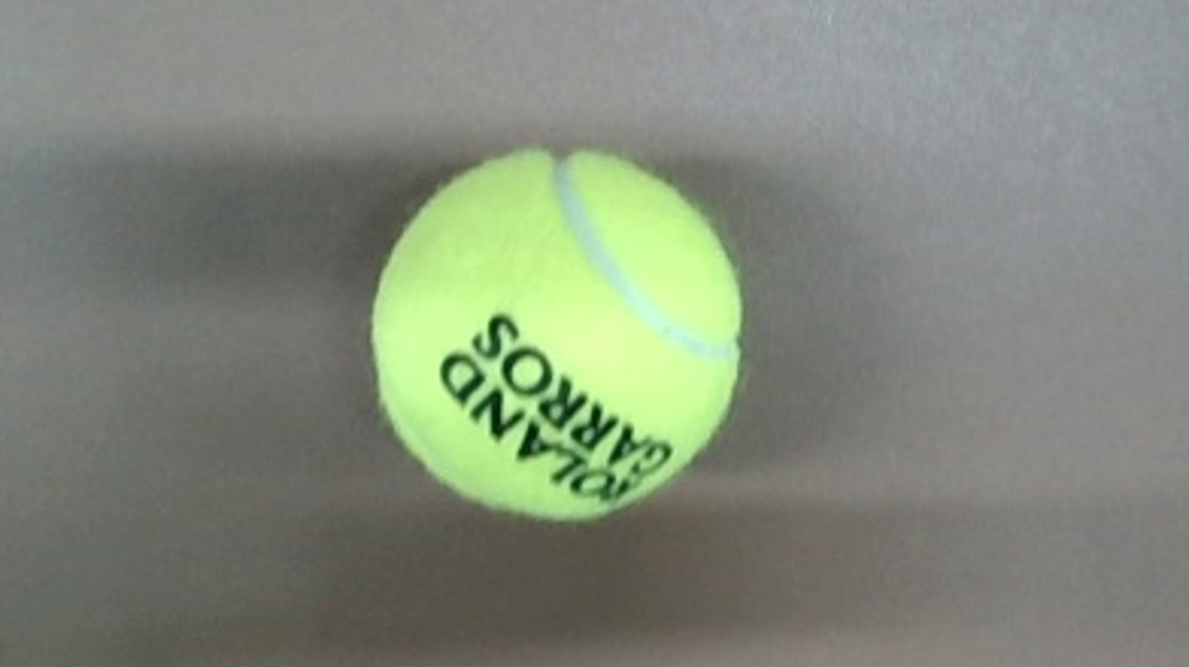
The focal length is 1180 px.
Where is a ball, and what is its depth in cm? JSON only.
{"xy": [559, 338], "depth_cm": 20.1}
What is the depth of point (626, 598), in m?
0.266
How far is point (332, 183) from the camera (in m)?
0.248
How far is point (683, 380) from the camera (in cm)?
21.0
